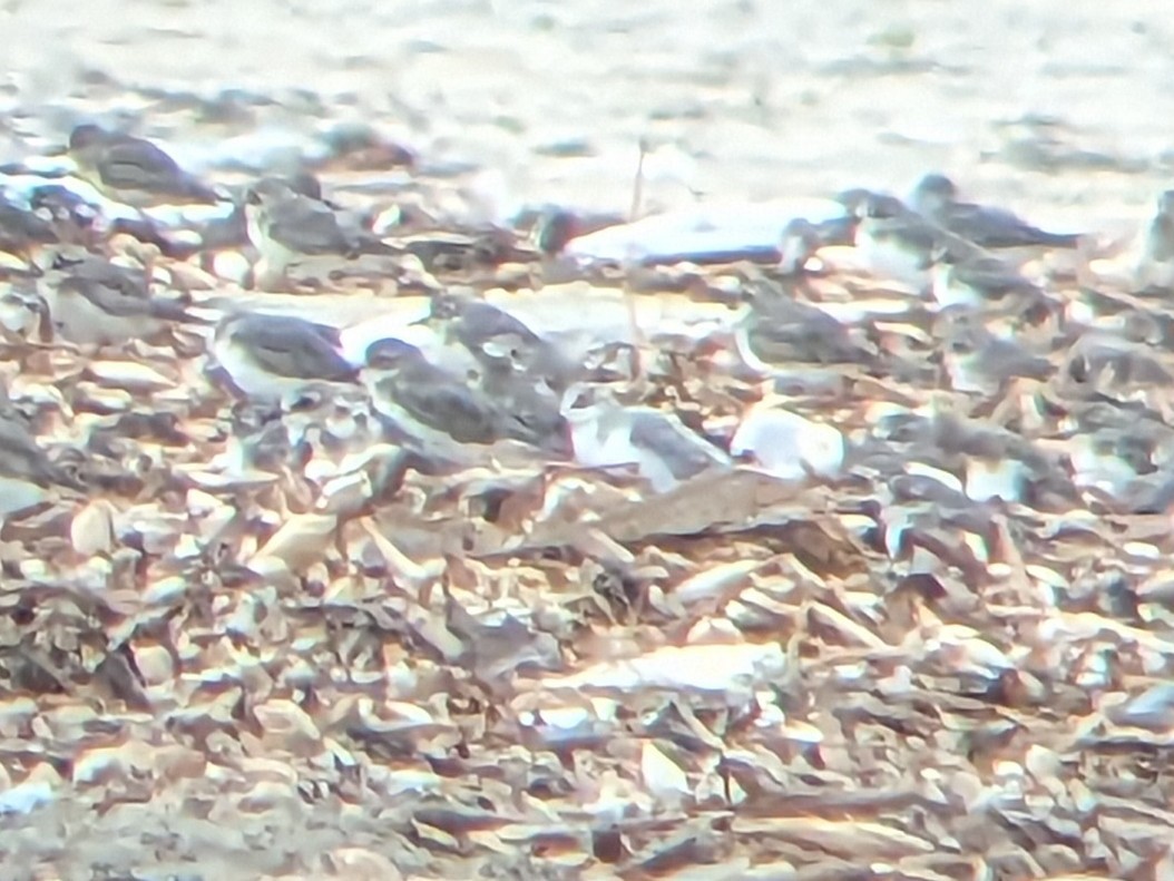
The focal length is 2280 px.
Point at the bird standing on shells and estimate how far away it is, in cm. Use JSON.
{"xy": [451, 407], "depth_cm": 175.7}
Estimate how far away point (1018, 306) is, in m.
1.705
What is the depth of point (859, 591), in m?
1.761
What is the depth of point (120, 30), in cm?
170.4
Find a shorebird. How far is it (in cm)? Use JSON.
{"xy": [106, 303], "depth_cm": 175.2}
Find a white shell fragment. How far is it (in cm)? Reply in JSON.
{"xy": [789, 444], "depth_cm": 174.0}
